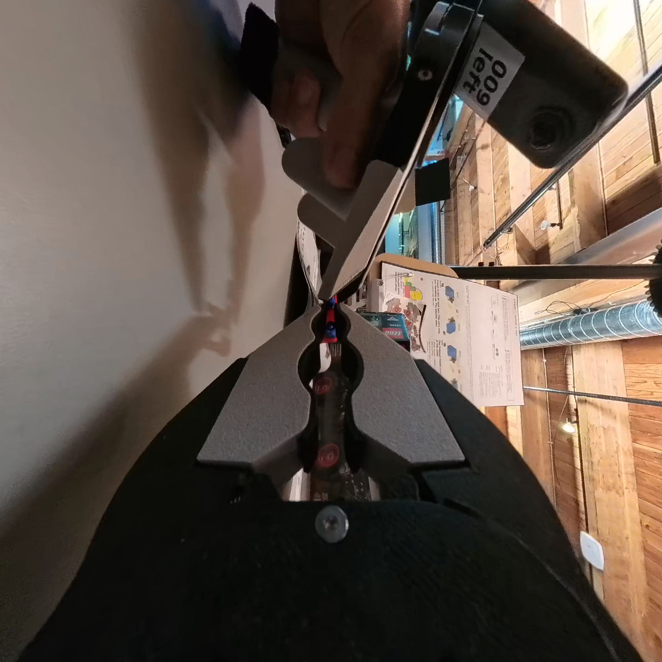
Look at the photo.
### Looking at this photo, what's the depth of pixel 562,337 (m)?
2.660

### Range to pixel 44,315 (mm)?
63

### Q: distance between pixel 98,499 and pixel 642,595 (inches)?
178.2

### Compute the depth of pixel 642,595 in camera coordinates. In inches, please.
100.7

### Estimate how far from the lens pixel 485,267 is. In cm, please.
95.1

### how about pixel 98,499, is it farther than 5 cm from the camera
Yes.

